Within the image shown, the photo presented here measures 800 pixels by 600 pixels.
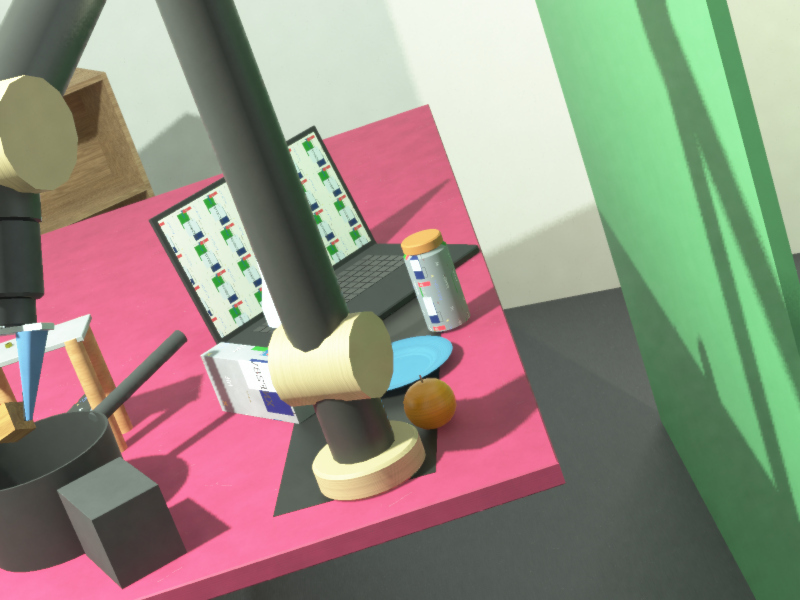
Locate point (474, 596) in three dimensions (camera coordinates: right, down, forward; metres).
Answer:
(0.154, 0.611, 3.346)

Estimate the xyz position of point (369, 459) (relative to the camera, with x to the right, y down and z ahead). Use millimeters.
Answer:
(-35, 184, 1873)

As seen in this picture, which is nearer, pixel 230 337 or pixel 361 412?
pixel 361 412

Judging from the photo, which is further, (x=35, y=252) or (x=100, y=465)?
(x=100, y=465)

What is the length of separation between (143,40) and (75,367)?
266.2cm

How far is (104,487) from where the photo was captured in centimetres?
189.4

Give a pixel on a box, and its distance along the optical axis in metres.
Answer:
[122,522], 1.840 metres

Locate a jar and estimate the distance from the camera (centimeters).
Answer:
[435, 281], 221.7 centimeters

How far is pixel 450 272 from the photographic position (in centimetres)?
222.6

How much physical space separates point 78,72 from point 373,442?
89.06 inches

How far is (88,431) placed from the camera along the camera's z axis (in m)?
2.10

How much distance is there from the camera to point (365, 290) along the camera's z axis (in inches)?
97.78

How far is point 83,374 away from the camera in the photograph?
7.190ft

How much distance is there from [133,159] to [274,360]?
2.08 metres

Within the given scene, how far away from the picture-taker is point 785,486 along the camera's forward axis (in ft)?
7.14

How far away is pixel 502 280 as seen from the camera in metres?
4.71

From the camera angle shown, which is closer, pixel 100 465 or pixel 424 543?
pixel 100 465

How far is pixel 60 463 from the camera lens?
2.13 metres

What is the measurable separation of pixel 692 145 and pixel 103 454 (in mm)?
818
